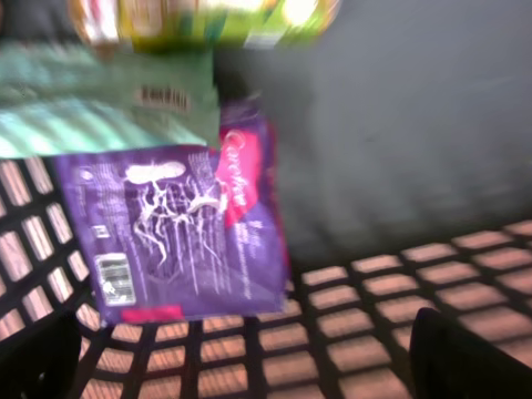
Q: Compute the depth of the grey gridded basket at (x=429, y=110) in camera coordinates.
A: approx. 24.0 cm
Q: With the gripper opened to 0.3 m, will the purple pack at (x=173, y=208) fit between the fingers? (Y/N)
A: Y
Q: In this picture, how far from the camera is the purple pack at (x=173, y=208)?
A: approx. 19.3 cm
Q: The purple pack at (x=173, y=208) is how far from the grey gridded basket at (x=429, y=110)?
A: approx. 18.1 cm
